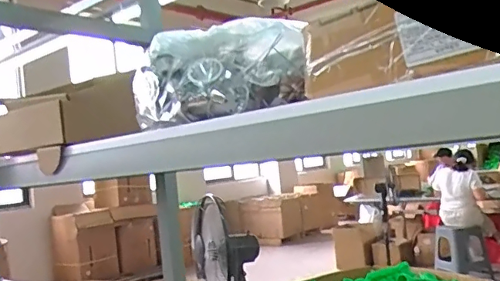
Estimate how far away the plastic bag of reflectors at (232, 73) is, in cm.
57.6
